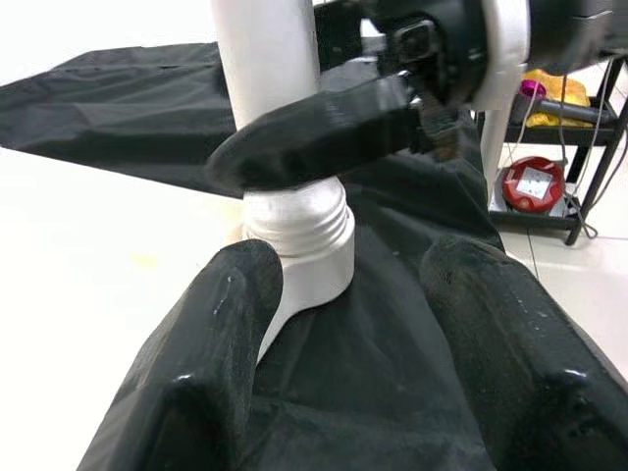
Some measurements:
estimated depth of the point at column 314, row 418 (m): 0.147
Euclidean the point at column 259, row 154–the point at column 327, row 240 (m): 0.048
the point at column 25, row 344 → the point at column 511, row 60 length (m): 0.214
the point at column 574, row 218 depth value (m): 1.039
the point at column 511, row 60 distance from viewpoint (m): 0.125
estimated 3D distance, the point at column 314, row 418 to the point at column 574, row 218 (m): 1.118
